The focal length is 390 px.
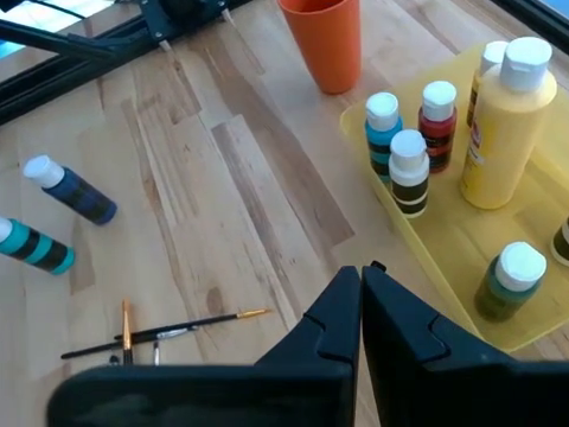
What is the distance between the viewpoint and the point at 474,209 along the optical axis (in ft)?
1.156

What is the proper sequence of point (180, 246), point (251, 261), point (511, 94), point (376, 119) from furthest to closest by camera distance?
point (180, 246) → point (251, 261) → point (376, 119) → point (511, 94)

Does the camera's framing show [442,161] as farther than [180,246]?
No

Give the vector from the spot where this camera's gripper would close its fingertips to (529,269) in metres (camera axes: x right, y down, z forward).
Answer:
(0.128, 0.016, 0.113)

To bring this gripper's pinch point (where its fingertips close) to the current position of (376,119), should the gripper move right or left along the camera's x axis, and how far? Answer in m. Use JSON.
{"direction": "right", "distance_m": 0.055}

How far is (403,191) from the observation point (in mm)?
325

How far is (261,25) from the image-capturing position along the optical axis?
58.7 cm

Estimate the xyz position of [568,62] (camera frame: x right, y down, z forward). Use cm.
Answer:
(32.3, -17.3, 40.1)

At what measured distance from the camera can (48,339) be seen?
42.4cm

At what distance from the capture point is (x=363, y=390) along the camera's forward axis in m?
0.310

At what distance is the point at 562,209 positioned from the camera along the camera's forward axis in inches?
12.86

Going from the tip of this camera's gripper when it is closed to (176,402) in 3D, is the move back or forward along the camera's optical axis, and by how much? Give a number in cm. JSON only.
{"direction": "back", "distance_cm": 7.1}

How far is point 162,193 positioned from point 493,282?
373 mm

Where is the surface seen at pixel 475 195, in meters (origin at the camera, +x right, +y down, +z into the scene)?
(0.176, -0.017, 0.335)

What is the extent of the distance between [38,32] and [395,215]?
556 mm

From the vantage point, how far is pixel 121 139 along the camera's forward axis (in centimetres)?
54.7

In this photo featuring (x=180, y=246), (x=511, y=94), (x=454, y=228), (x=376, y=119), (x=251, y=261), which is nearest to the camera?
(x=511, y=94)

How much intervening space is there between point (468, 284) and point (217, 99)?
0.393 metres

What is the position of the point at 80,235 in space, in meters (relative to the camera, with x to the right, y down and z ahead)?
(-0.240, 0.026, 0.482)

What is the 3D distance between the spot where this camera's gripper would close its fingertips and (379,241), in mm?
269

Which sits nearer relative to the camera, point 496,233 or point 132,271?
point 496,233

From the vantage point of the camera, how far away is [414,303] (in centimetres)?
7.6

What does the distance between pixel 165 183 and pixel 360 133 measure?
0.245 meters

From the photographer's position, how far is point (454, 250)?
340 millimetres

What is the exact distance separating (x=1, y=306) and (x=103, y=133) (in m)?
0.246

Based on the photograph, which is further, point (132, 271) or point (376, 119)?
point (132, 271)

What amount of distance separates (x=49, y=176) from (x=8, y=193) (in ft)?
0.664
